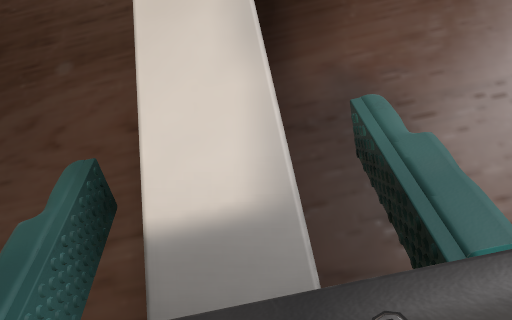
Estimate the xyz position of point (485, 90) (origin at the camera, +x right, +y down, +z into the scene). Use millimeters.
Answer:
(107, -32, 220)

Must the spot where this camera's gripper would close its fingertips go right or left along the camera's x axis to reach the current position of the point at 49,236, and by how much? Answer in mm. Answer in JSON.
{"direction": "left", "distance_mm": 42}

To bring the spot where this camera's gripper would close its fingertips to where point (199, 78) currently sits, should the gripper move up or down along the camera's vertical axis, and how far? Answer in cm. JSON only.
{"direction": "up", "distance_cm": 1.9}

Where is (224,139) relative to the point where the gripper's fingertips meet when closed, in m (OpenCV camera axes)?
(0.002, -0.003, -0.042)

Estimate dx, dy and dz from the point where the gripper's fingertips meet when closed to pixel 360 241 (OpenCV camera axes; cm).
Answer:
(5.2, 3.5, 4.3)

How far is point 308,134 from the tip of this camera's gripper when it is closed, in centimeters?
8.0

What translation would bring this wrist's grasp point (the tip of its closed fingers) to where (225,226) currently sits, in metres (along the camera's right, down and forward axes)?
(0.003, 0.016, -0.053)

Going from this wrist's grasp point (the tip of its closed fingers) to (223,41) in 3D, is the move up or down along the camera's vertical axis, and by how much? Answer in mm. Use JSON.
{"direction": "up", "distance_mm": 30}

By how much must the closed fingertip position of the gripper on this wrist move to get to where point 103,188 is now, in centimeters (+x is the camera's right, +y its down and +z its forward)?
(-3.9, 1.1, -0.2)

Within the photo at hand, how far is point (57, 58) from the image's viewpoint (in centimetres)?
27.6

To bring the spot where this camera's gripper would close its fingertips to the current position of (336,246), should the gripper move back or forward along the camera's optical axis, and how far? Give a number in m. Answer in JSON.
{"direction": "forward", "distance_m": 0.044}

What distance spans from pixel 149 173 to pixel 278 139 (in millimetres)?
31

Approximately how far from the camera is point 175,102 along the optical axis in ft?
0.386

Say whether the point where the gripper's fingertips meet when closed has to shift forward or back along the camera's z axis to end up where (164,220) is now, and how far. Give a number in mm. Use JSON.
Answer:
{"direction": "back", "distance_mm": 50}

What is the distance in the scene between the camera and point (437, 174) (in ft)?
0.335

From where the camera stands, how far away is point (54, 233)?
0.117 meters

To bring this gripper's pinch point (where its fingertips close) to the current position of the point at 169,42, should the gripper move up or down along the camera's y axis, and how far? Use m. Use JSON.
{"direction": "up", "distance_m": 0.030}

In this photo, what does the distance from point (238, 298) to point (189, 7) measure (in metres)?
0.083

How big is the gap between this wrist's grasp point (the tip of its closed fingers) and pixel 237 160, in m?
0.046
